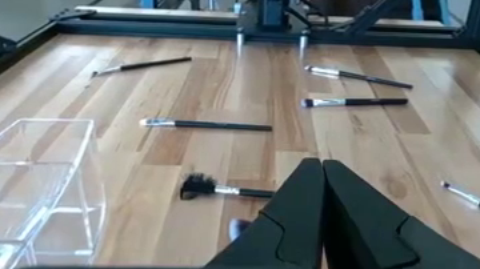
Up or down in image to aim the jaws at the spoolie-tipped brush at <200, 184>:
down
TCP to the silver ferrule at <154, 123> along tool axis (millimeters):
343
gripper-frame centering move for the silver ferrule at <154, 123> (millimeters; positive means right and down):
-159, 122
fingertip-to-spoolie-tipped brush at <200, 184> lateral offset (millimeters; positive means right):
-87
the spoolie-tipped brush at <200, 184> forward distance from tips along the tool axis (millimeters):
232
